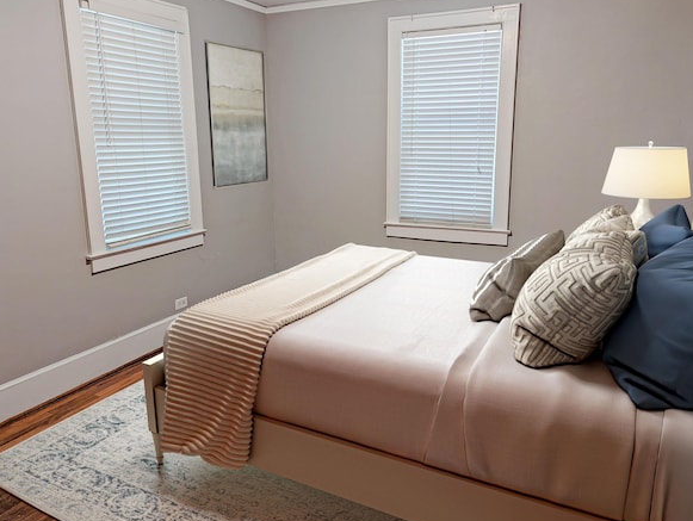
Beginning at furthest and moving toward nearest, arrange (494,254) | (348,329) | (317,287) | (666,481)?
(494,254), (317,287), (348,329), (666,481)

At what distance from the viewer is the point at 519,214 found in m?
3.77

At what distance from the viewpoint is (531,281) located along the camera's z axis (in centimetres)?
173

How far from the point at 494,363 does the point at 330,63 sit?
10.6ft

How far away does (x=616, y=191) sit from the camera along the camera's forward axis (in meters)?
2.81

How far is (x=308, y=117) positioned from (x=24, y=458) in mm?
3156

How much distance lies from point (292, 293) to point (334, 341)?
0.57 m

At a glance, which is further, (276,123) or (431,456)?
(276,123)

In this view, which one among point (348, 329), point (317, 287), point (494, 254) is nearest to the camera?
point (348, 329)

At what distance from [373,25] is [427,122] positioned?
868 millimetres

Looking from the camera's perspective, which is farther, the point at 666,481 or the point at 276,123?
the point at 276,123

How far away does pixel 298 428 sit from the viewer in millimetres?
1902

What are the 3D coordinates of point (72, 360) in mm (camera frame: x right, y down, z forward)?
(-1617, 590, 2999)

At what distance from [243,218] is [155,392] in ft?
7.78

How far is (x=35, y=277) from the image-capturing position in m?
2.77

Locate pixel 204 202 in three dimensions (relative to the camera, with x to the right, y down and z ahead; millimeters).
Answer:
(-1094, -451, 3906)

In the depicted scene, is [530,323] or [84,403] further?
[84,403]

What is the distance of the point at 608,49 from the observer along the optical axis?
332cm

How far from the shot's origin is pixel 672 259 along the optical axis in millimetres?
1656

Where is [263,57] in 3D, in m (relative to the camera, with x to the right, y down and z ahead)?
(-0.72, -1.75, 4.35)

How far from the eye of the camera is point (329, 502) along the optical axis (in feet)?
6.93

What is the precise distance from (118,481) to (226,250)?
7.28ft

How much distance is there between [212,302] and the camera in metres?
2.30
